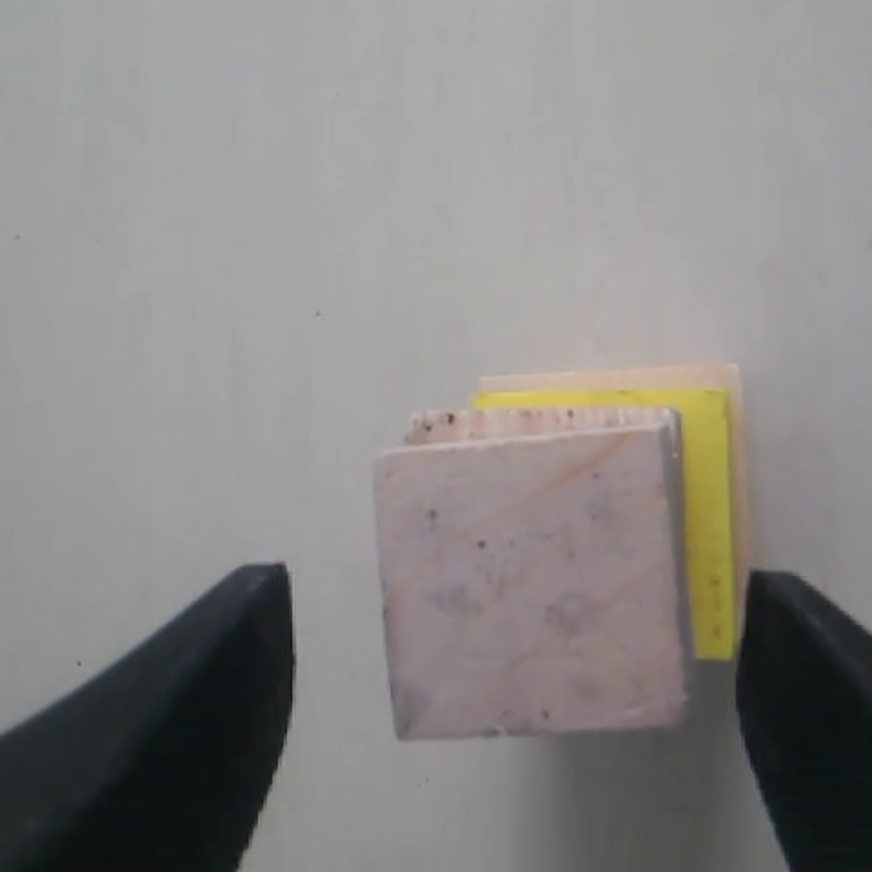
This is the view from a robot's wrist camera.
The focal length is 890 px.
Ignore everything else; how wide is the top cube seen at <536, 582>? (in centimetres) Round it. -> 4 centimetres
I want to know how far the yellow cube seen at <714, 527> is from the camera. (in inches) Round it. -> 8 inches
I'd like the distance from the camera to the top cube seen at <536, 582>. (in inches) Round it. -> 5 inches
